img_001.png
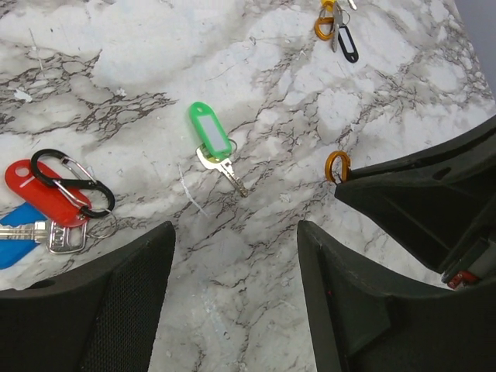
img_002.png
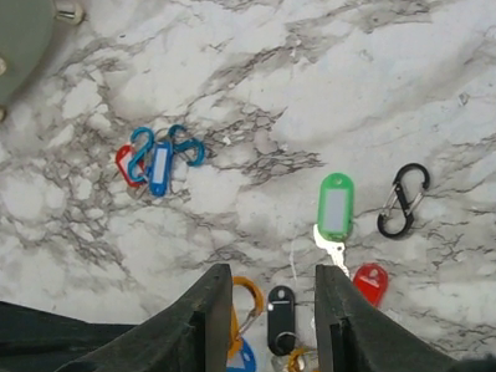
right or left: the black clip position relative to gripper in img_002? Right.
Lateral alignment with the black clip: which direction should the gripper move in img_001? Left.
